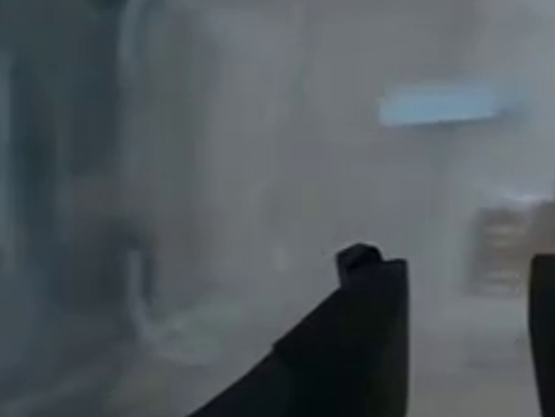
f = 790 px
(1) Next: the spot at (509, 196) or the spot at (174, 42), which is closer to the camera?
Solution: The closer one is the spot at (509, 196).
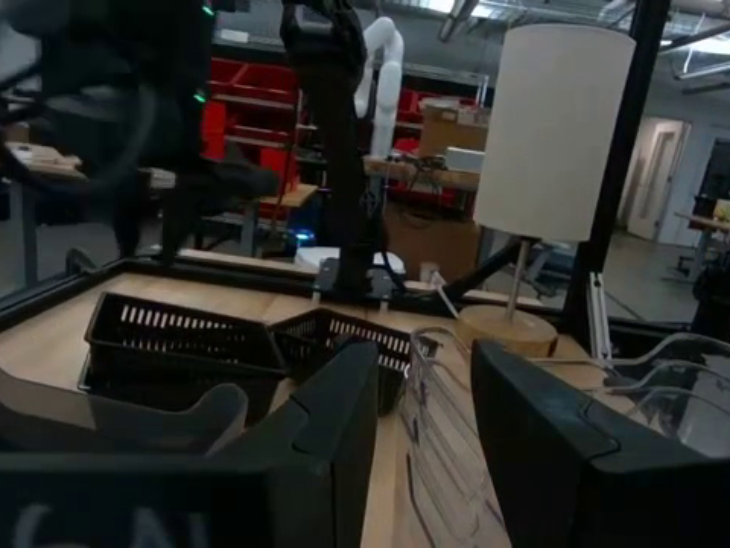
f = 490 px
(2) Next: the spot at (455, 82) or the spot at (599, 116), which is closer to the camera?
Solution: The closer one is the spot at (599, 116).
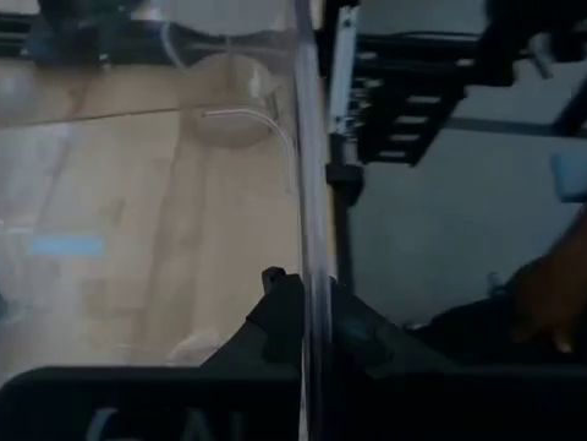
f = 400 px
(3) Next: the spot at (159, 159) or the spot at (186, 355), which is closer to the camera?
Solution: The closer one is the spot at (186, 355).
